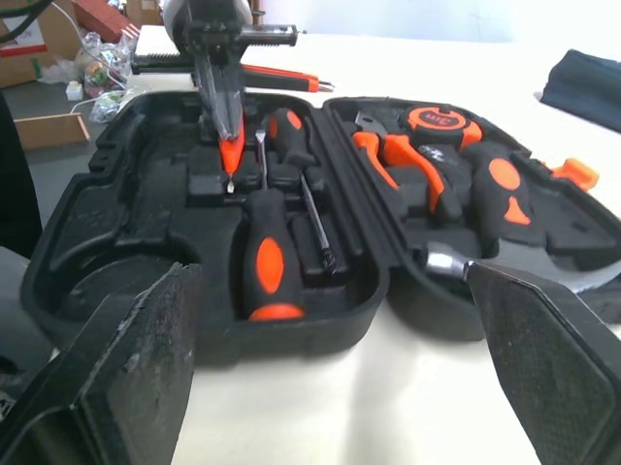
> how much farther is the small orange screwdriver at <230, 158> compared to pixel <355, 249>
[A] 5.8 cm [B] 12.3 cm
[A]
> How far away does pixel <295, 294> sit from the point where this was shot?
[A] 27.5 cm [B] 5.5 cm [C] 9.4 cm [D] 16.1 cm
[D]
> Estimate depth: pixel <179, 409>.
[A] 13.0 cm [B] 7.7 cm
[B]
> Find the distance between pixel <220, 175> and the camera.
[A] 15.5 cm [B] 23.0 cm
[B]
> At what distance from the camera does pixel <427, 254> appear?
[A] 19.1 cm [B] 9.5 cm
[A]
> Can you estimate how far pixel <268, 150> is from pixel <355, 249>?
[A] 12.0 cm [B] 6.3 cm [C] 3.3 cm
[A]
